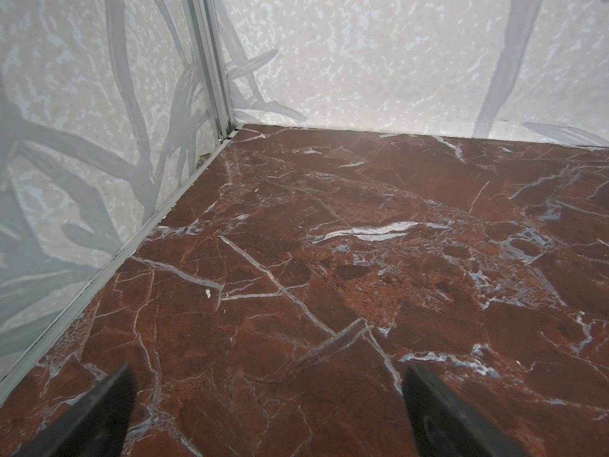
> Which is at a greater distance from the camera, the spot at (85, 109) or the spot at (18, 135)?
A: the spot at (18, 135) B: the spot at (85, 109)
B: the spot at (85, 109)
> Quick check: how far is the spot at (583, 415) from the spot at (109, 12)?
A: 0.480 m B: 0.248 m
A: 0.480 m
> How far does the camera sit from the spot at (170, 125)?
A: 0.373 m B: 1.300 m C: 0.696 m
A: 0.373 m
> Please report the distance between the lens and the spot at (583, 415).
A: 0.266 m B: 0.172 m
B: 0.172 m
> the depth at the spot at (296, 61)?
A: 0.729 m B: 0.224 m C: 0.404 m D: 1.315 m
C: 0.404 m
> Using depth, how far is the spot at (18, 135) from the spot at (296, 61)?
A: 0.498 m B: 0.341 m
B: 0.341 m
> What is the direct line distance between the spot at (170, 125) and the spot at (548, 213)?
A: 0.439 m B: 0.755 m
A: 0.439 m
